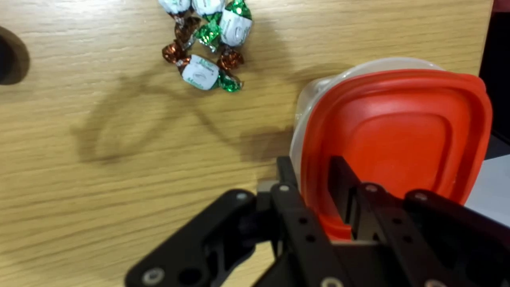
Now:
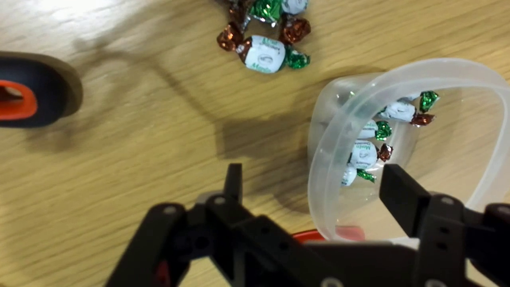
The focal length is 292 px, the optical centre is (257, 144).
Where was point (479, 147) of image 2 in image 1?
hidden
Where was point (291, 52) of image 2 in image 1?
[224, 77]
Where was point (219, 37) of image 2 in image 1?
[164, 49]
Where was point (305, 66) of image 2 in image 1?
[237, 91]
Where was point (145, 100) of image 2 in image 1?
[86, 87]
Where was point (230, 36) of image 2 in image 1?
[173, 50]
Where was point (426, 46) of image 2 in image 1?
hidden
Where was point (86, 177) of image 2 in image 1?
[13, 146]
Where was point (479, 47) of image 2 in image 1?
hidden
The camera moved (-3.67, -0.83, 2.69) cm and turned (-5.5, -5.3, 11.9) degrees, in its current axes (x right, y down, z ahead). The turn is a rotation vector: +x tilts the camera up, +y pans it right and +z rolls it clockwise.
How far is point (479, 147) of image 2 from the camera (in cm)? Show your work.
Same point in image 1: hidden, so can't triangulate
Depth by eye ≈ 26.1 cm
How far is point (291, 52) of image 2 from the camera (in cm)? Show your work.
Same point in image 1: (224, 77)
Lens distortion: small
Corrected for the turn = (224, 77) rotated by (5.5, 5.3, -11.9) degrees = (234, 53)
Disparity in x = 234 − 291 = -57 px
Pixels from centre = 234 − 257 = -23 px
Depth = (focal length × move right − pixels from centre × move ahead) / disparity = (292 × (-3.67) − (-23) × 2.69) / (-57) = (-1071.64 − (-61.87)) / (-57) = -1009.77 / (-57) = 17.7 cm
